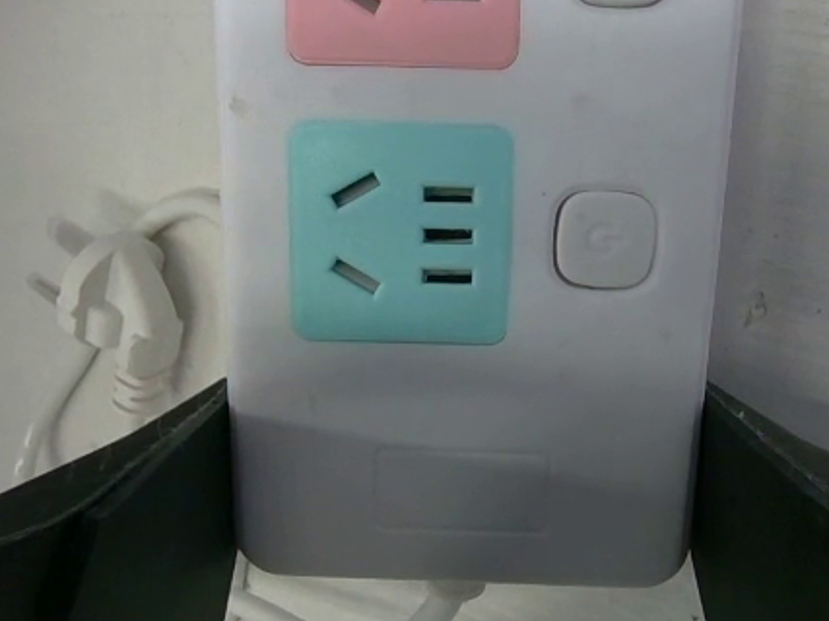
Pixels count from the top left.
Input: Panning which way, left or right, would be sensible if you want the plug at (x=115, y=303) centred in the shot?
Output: left
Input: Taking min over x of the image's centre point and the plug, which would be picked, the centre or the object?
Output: the object
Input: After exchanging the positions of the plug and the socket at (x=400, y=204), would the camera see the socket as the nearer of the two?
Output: no
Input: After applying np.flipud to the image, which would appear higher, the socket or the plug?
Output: the plug
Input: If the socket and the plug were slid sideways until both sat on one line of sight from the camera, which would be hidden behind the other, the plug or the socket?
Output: the plug
